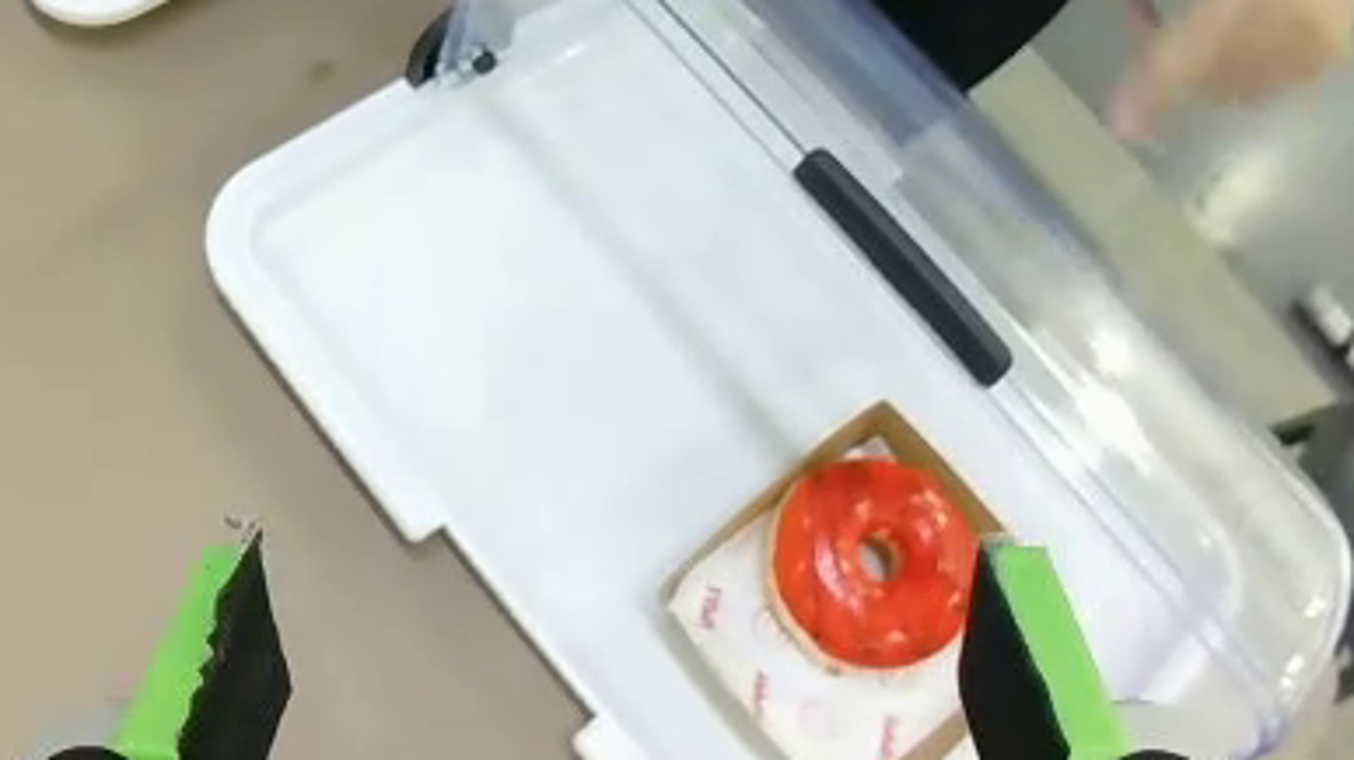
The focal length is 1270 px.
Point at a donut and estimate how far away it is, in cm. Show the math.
Location: (869, 537)
Edges: (872, 460), (872, 667)
Apparent size = 667 − 460 = 207 px
Physical size ≈ 8.8 cm
Depth = focal length × physical size ÷ apparent size = 1270 × 8.8 ÷ 207 = 54.0 cm
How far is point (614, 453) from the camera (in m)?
0.55
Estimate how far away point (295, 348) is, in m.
0.52
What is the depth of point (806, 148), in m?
0.41
